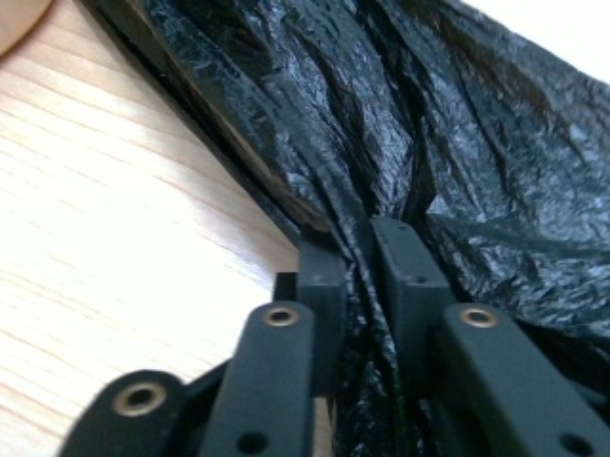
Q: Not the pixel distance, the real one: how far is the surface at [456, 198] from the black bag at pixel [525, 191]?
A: Roughly 2.1cm.
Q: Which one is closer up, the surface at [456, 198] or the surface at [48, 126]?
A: The surface at [456, 198] is nearer.
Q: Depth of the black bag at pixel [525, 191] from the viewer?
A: Maybe 11.3cm.
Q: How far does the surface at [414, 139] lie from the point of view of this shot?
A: 12.3cm or so.
